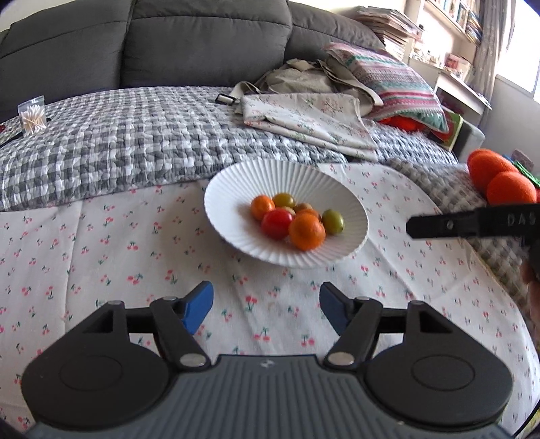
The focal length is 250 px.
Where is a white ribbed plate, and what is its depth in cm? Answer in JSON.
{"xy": [231, 191], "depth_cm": 34.2}
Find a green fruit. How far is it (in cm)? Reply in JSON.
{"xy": [332, 220], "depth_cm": 30.4}
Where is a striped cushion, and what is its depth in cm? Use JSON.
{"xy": [405, 95], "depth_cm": 58.6}
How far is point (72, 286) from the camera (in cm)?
21.5
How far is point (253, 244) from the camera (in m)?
0.274
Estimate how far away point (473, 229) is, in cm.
12.0
